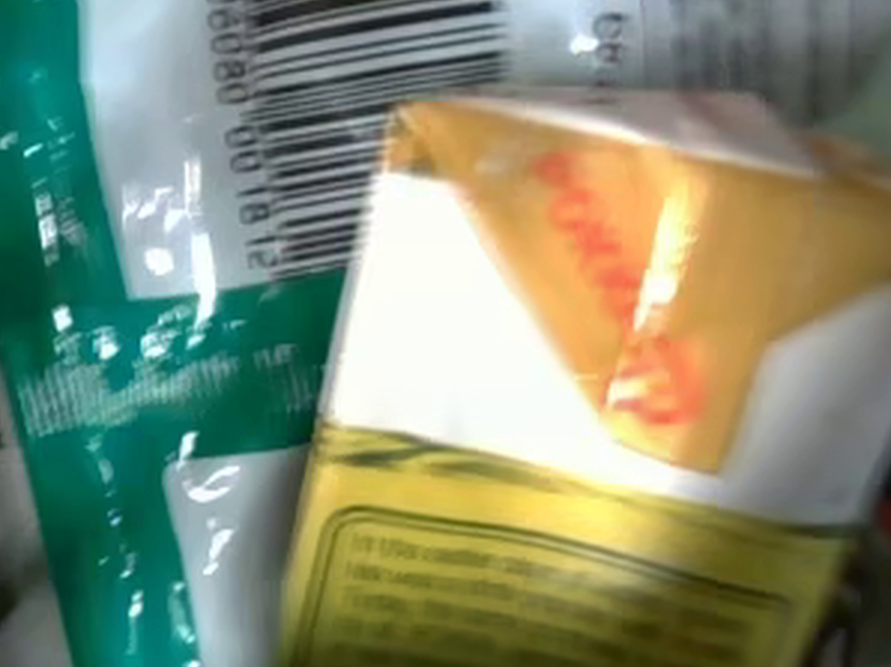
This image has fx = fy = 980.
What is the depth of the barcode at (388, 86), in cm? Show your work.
Real size ~ 2.8 cm
Endpoints: (245, 105), (502, 71)
Apparent size = sqrt((502 - 245)**2 + (105 - 71)**2) = 259 px
Depth = focal length * real size / apparent size = 980 * 2.8 / 259 = 10.6 cm
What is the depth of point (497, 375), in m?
0.064
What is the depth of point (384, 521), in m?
0.067
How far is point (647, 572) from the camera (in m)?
0.067
